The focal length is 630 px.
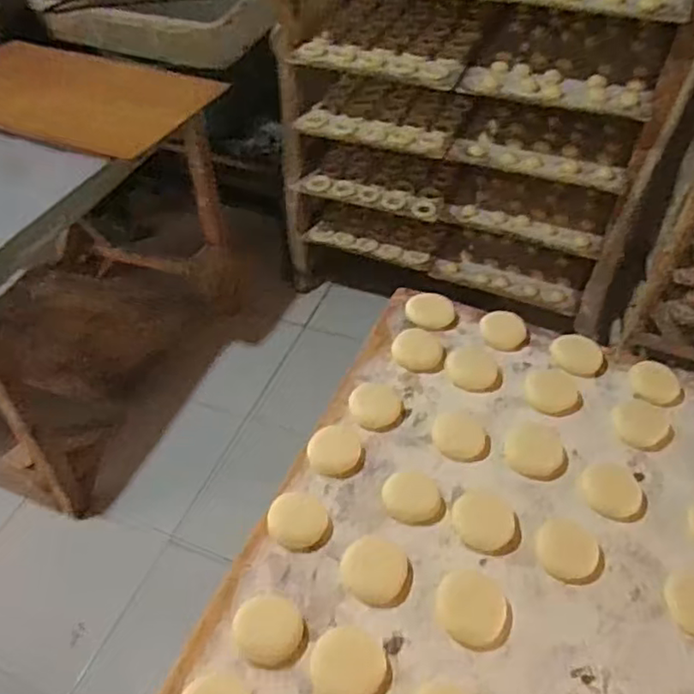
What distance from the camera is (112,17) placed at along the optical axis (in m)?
1.850

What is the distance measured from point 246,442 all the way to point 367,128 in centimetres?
92.0

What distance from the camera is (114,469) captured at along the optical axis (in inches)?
64.89

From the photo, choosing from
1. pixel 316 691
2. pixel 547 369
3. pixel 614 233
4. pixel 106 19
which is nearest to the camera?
pixel 316 691

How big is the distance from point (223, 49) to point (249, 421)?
107.2cm

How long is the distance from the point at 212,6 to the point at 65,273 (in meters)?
0.988

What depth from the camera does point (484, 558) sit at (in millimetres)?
504

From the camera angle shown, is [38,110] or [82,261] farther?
[82,261]

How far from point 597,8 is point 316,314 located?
3.679 ft

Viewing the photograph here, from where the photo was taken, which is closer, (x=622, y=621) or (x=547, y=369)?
(x=622, y=621)

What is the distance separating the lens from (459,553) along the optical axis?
507 millimetres

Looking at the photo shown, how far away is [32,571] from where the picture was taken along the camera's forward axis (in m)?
1.654

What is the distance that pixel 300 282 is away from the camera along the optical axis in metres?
2.188

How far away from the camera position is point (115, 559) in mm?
1741

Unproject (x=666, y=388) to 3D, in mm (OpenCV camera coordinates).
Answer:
(310, 40, 617)

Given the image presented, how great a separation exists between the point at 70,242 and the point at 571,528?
2002 mm

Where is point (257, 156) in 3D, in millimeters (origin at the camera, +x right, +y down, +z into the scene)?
(-290, -617, 2053)

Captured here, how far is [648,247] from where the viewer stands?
61.22 inches

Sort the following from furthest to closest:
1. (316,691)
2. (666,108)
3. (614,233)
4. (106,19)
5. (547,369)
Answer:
(106,19)
(614,233)
(666,108)
(547,369)
(316,691)

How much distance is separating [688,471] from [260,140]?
174.1 centimetres

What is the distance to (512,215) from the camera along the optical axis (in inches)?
65.87

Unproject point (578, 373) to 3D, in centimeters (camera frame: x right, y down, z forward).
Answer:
(23.3, 2.7, 63.9)

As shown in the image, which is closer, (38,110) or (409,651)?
(409,651)
